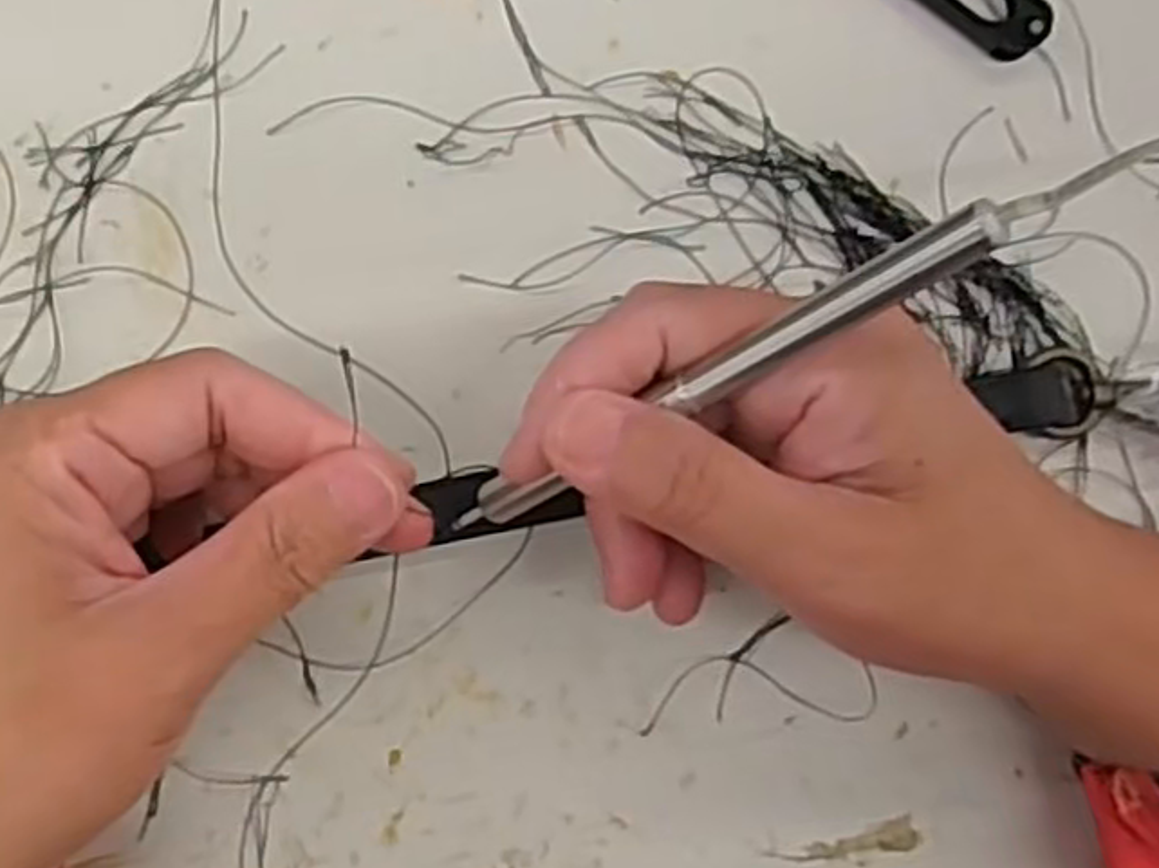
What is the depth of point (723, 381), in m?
0.24
